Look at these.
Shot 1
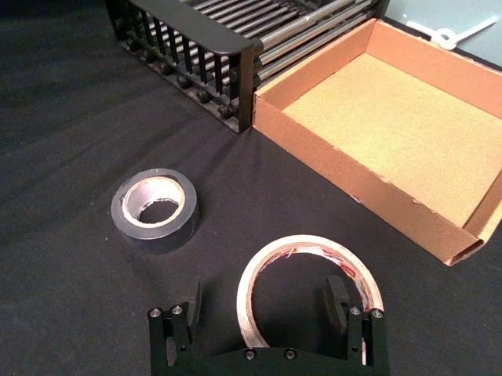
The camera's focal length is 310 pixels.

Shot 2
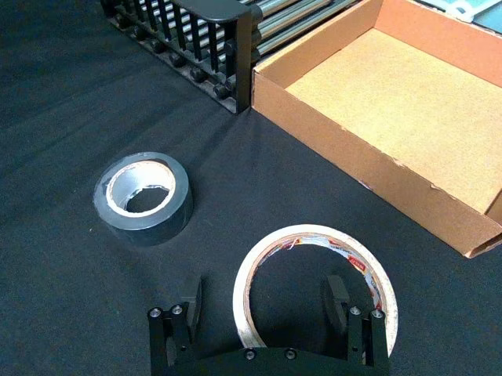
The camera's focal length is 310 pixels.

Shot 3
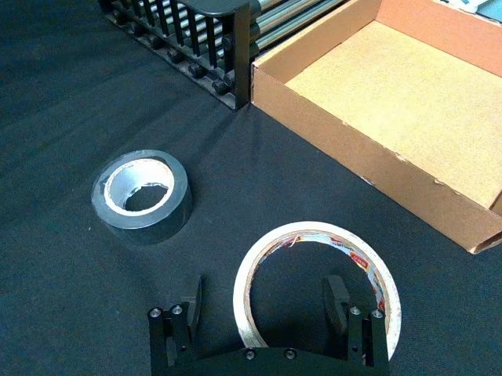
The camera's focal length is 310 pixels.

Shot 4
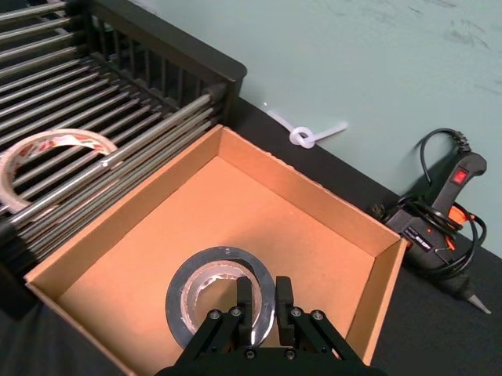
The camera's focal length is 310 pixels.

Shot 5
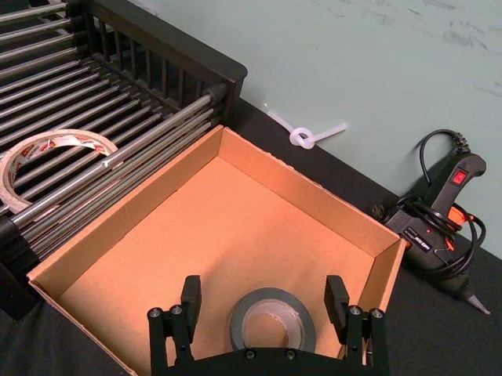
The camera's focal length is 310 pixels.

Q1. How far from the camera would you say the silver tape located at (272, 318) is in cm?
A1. 23.6

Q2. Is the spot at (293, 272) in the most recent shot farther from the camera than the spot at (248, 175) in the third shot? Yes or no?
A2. Yes

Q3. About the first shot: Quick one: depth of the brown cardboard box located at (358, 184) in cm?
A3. 23.7

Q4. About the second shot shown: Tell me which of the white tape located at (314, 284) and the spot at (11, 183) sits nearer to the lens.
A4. white tape located at (314, 284)

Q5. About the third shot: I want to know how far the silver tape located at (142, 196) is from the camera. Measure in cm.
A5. 21.5

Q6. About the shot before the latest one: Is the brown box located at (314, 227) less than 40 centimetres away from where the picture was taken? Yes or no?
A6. Yes

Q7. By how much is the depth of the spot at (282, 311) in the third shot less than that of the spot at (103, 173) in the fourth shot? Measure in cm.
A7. 3.2

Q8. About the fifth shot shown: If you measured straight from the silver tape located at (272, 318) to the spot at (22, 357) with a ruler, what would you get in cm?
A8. 16.4

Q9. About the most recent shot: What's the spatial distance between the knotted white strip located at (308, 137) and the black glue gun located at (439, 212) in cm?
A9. 16.3

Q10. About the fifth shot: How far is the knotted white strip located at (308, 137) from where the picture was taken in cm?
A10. 36.6

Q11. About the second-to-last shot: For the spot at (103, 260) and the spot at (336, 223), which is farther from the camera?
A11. spot at (336, 223)

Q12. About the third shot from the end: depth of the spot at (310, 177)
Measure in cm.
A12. 22.5

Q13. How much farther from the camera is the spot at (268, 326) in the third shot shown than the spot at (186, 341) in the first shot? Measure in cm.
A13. 3.0

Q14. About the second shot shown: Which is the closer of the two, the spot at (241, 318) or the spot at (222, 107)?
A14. spot at (241, 318)

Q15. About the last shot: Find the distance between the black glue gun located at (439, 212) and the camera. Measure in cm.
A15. 26.3

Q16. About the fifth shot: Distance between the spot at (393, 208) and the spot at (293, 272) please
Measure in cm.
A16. 10.9

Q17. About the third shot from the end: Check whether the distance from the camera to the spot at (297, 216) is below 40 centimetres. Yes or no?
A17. Yes

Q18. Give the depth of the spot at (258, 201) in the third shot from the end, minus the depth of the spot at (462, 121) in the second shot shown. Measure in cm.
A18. -5.3

